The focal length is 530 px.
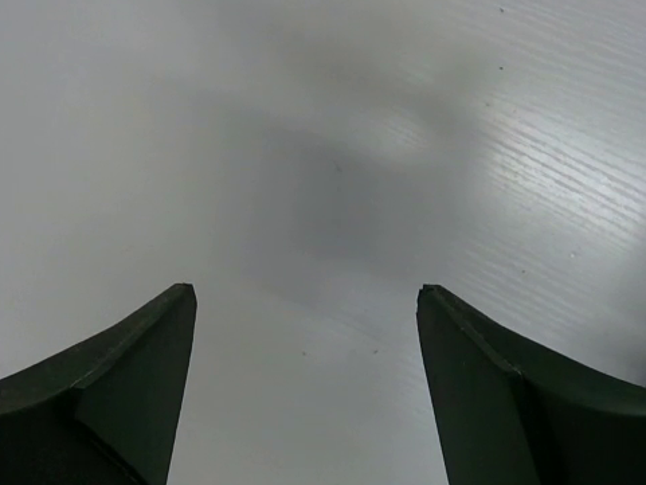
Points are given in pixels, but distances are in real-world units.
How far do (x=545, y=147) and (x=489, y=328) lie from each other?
0.175 metres

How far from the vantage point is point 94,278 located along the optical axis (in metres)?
0.326

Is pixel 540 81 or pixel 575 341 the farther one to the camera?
pixel 575 341

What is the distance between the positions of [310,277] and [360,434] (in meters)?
0.098

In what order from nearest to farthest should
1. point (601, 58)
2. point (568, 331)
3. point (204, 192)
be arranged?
point (601, 58) → point (568, 331) → point (204, 192)

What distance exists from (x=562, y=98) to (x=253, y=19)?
158mm

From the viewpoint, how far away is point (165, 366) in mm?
121

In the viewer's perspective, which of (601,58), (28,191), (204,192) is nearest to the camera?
(601,58)

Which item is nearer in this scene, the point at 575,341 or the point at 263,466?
the point at 575,341

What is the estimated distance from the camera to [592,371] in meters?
0.088

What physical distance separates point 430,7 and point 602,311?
0.566ft

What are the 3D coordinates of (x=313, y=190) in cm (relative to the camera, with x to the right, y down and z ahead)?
(-0.5, -2.8, 28.3)

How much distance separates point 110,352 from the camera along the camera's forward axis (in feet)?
0.314

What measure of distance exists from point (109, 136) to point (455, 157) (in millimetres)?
195

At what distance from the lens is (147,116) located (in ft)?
0.964

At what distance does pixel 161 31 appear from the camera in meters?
0.281

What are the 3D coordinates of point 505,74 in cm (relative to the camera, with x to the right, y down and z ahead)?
(8.7, -8.0, 25.0)

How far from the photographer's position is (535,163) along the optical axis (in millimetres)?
257

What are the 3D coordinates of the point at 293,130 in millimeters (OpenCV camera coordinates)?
(-16, -59, 278)

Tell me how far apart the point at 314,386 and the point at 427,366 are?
18.0cm

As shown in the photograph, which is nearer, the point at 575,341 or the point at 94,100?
the point at 575,341

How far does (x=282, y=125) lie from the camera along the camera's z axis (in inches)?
10.98

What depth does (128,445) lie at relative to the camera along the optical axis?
0.318 feet
